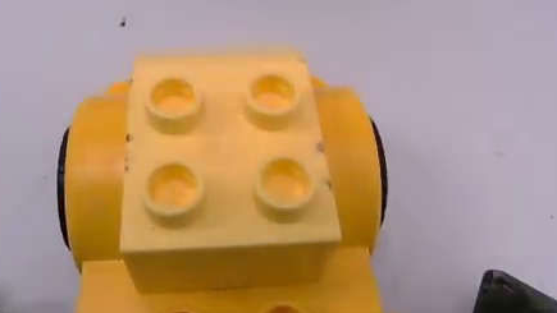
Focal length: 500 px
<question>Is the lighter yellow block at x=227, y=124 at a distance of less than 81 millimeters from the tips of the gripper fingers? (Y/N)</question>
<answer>Y</answer>
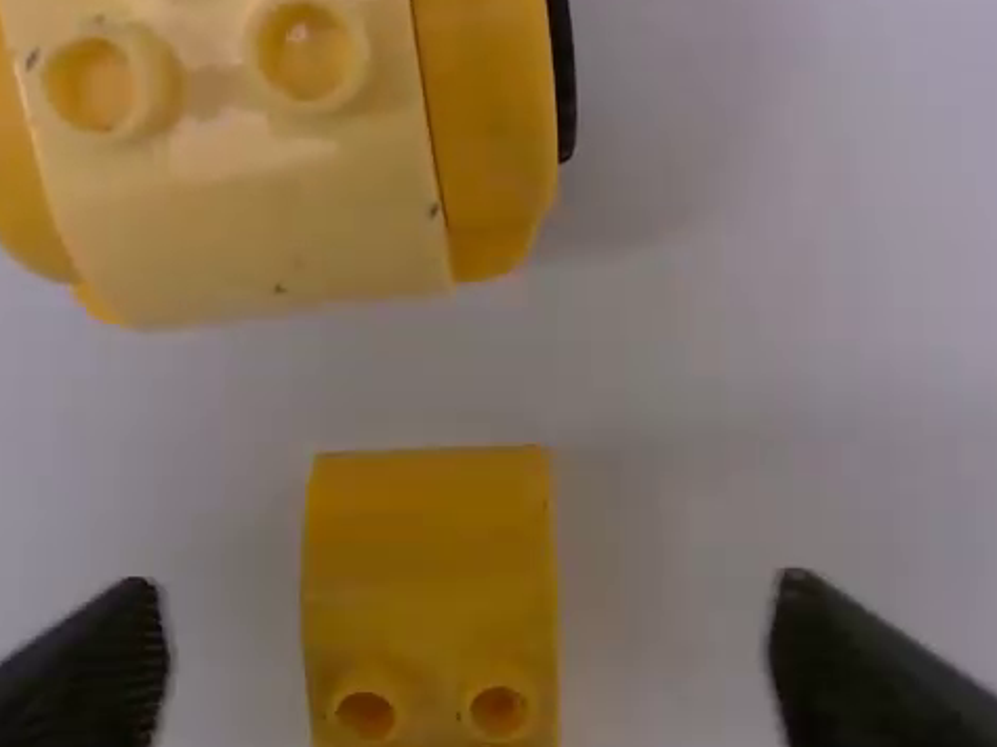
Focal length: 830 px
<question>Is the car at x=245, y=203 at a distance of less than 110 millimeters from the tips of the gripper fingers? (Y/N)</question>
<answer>Y</answer>
